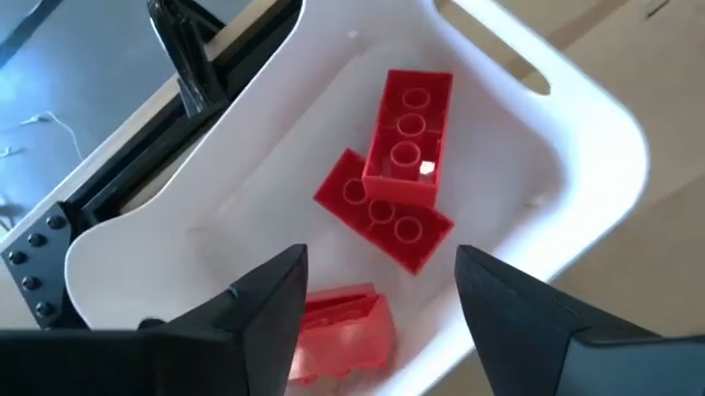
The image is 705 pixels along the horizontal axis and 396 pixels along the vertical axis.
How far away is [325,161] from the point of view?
206 mm

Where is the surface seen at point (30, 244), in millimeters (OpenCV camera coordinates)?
(-212, 28, 230)

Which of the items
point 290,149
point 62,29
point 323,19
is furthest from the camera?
point 62,29

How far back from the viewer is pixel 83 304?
149 millimetres

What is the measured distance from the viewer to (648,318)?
176 millimetres

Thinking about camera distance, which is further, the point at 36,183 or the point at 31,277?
the point at 36,183

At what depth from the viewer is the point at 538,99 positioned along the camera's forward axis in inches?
5.34

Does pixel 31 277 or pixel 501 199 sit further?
pixel 31 277

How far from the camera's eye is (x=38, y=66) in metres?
1.434

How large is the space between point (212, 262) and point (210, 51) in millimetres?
129

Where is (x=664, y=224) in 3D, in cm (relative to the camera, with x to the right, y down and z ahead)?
(15.2, 1.2, 17.3)

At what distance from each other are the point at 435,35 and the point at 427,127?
0.140 feet

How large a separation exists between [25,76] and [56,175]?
43.8cm

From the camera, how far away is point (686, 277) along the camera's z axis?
0.172m

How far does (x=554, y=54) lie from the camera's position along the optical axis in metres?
0.107

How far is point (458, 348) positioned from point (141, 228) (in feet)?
0.500

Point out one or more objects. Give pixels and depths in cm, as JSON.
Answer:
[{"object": "white tray", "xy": [596, 121], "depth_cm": 11.2}]

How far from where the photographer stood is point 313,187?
20.8cm
